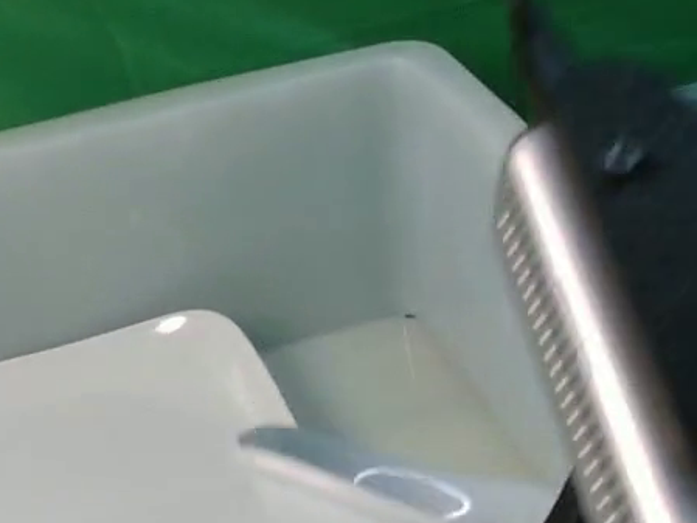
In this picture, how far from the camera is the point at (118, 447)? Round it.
67 centimeters

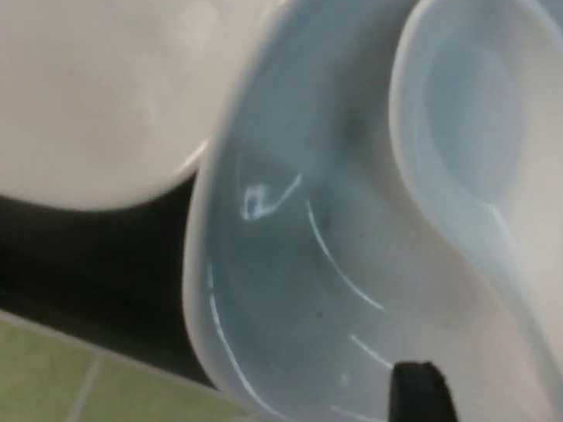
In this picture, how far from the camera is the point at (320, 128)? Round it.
16 centimeters

